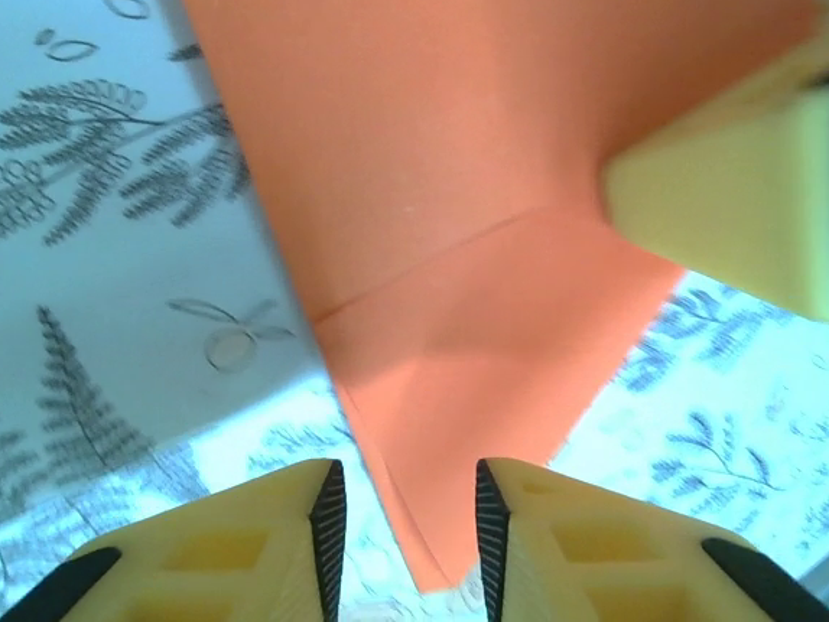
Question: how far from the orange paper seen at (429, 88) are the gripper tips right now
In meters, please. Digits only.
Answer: 0.070

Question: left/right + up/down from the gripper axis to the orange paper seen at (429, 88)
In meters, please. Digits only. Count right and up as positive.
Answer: 0.003, 0.058

